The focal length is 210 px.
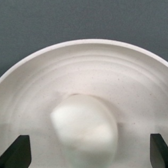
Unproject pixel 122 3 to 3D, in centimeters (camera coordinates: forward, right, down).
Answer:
(16.1, 3.1, -6.6)

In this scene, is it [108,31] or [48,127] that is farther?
[48,127]

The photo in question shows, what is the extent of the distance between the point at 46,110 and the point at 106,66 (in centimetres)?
6.5

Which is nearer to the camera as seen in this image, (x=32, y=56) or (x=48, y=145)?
(x=32, y=56)

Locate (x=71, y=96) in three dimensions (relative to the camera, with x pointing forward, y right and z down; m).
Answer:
(0.183, -0.010, 0.011)

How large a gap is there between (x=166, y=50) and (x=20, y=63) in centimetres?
12.1

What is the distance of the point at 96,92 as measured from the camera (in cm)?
18.2

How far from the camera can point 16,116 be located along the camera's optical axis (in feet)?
0.610

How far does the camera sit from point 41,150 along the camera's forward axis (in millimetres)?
199

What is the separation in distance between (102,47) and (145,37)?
40 millimetres

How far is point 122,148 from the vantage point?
0.641 ft

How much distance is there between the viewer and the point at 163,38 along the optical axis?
0.547 ft

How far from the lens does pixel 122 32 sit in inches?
6.60

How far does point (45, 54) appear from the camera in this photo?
0.542ft

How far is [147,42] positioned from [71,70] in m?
0.069

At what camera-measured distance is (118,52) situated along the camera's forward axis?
16.3cm

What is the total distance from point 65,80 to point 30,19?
0.190ft

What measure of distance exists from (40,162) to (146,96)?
11.6cm

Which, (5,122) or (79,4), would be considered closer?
(79,4)

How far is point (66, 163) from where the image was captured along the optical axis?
0.671 feet

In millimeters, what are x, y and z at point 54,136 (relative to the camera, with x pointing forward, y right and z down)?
(195, -26, 48)
